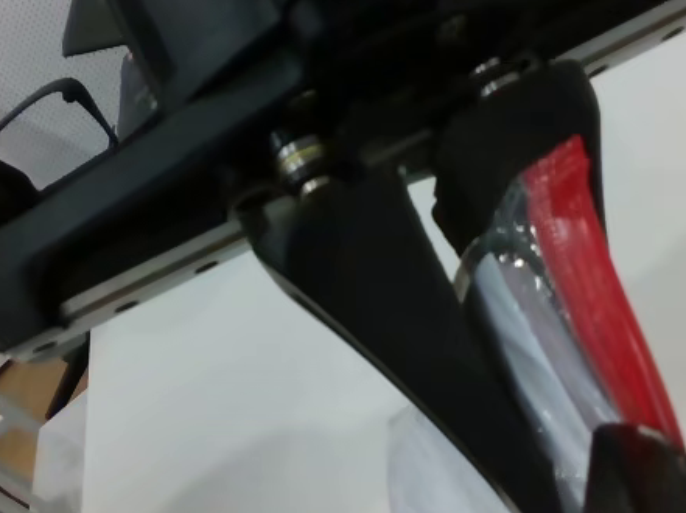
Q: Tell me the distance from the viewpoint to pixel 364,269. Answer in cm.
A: 13.3 centimeters
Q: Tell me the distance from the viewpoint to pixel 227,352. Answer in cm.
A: 49.0 centimeters
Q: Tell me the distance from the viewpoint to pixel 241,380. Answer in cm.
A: 46.6 centimeters
